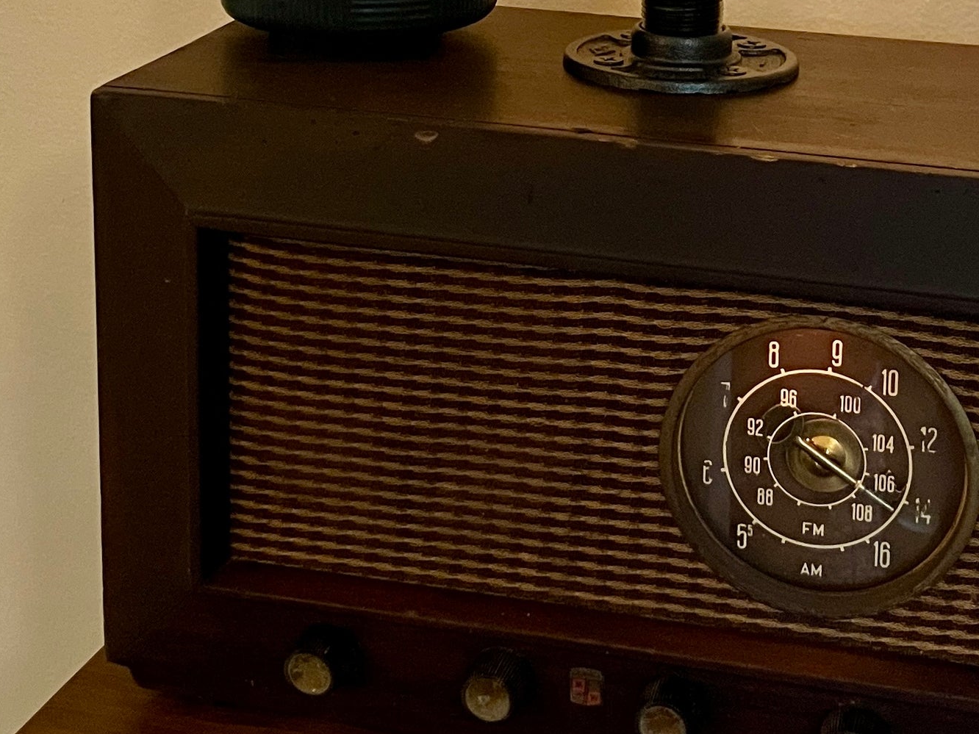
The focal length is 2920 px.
<question>Could you tell me whether the round tuning dial at (820, 467) would fit into a gap 0.2 meters wide?</question>
<answer>yes</answer>
<question>The dial bezel ring width?</question>
<answer>It measures about 0.122 meters.</answer>
<question>depth from camera for the dial bezel ring</question>
<answer>I'd estimate 1.101 meters.</answer>
<question>In this picture, how far from the camera is the speaker grille cloth?</question>
<answer>It's 1.110 meters away.</answer>
